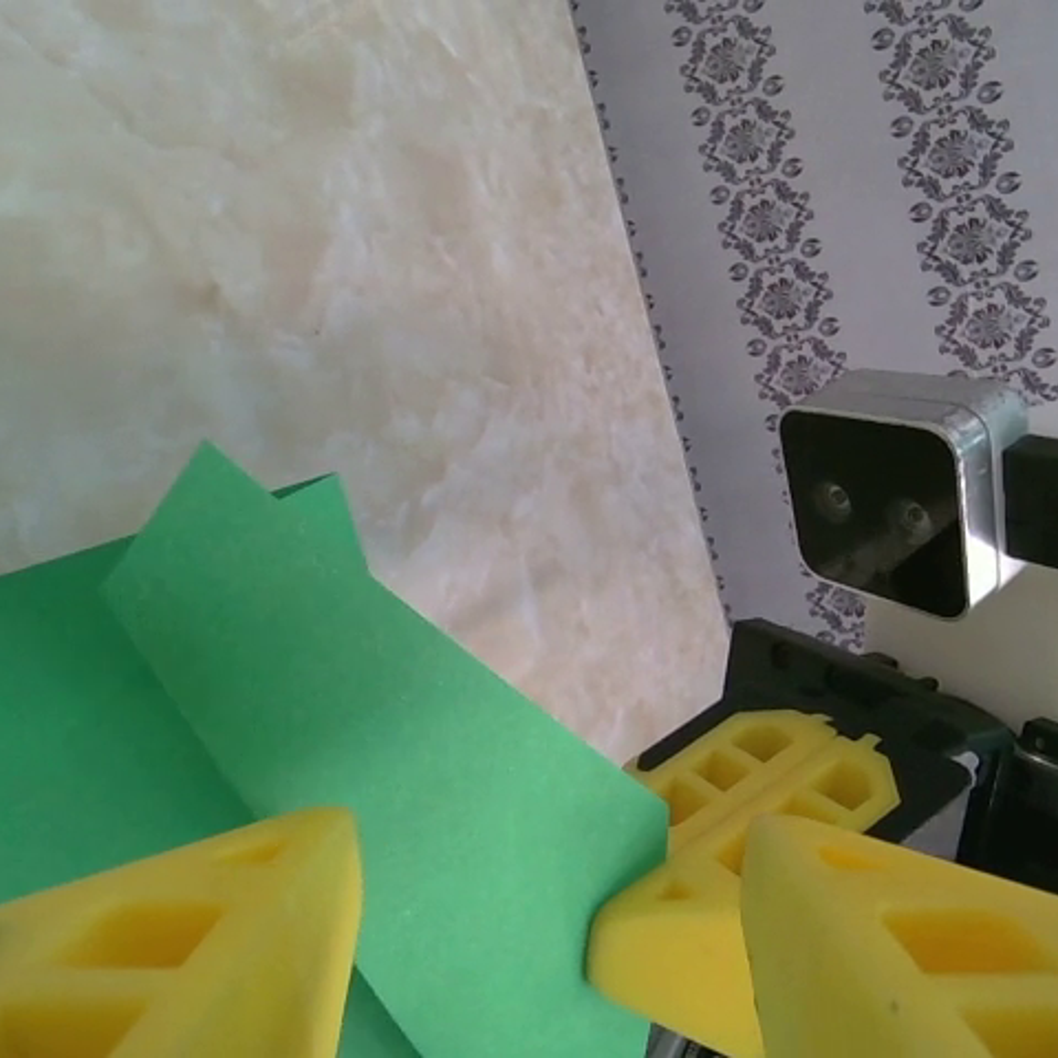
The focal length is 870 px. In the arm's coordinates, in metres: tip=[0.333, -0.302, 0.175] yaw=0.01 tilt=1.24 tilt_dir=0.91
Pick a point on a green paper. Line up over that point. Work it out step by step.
Green paper: at (318, 688)
Going straight down, the gripper lands at: (375, 855)
Gap right in the image: about -0.013 m
Gap up in the image: about 0.018 m
Image right, in the arm's axes = (cos(yaw), sin(yaw)) = (cos(0.01), sin(0.01)) = (1.000, 0.010)
Image up, in the arm's axes = (-sin(yaw), cos(yaw)) = (-0.010, 1.000)
Move = gap right * image right + gap up * image up = -0.013 * (1.000, 0.010) + 0.018 * (-0.010, 1.000) = (-0.013, 0.018) m
Target = tip + move = (0.333, -0.302) + (-0.013, 0.018) = (0.320, -0.284) m
Distance to move = sqrt((-0.013)^2 + 0.018^2) = 0.022 m
Lined up to begin with (within 0.02 m)? 0.022 >= 0.02, so no
